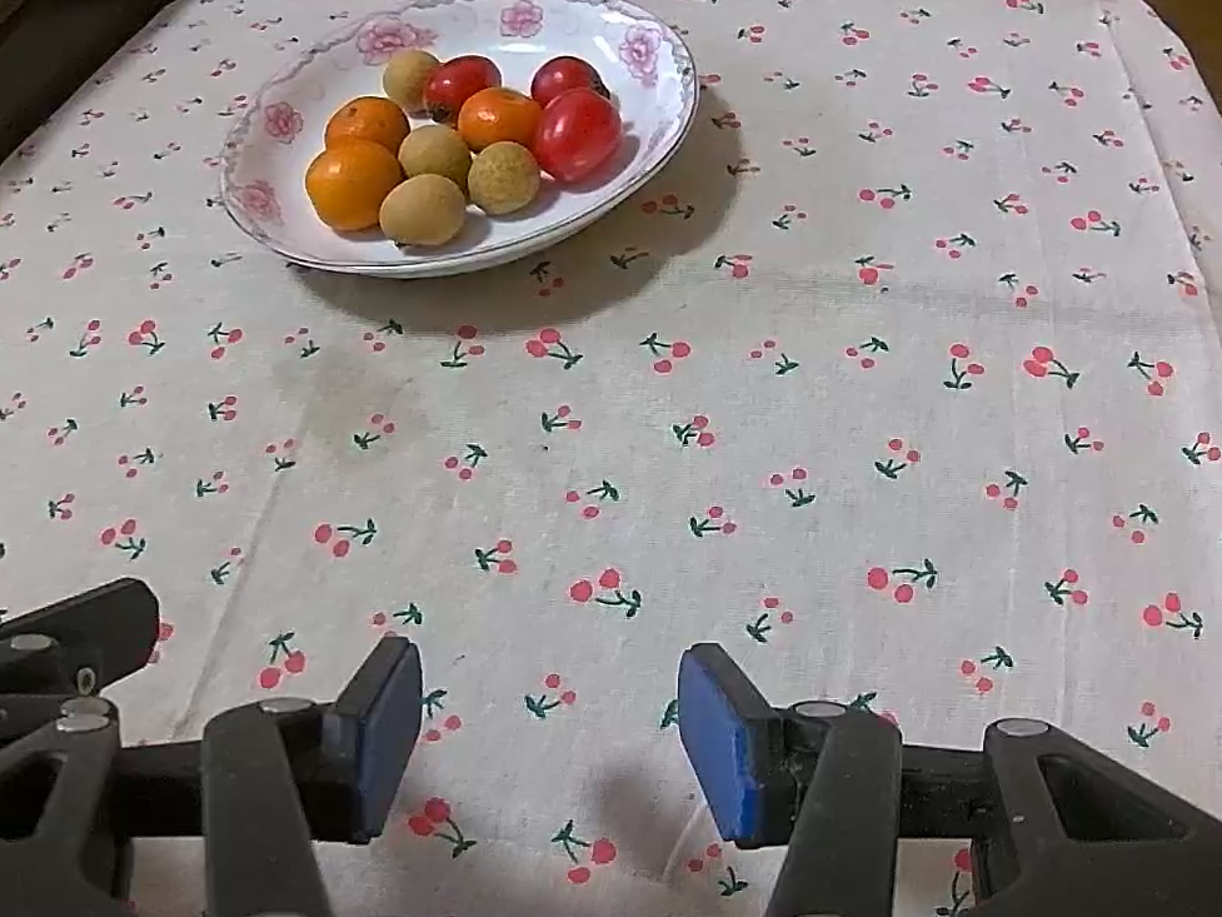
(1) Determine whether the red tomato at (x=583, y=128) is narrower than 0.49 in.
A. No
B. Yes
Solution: A. No
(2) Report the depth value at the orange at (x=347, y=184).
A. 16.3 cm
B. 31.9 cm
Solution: B. 31.9 cm
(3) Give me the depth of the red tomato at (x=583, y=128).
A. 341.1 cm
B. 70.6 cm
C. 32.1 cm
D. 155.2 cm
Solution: C. 32.1 cm
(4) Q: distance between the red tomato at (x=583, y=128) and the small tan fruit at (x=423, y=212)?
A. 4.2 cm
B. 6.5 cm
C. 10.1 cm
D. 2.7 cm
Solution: B. 6.5 cm
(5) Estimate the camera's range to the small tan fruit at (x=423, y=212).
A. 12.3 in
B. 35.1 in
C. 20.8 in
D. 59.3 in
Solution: A. 12.3 in
